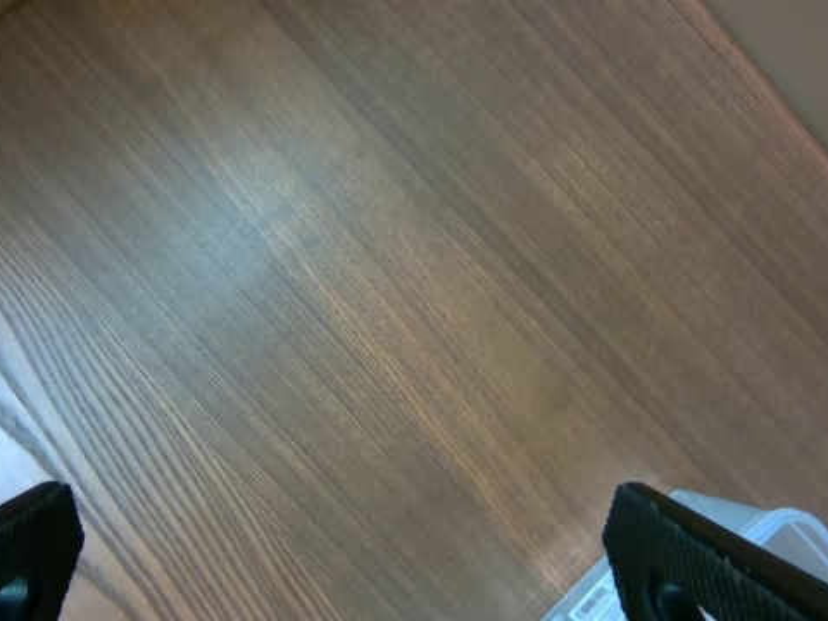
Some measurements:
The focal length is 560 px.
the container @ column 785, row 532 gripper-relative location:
Right by 25.0 cm, down by 18.0 cm and forward by 15.8 cm.
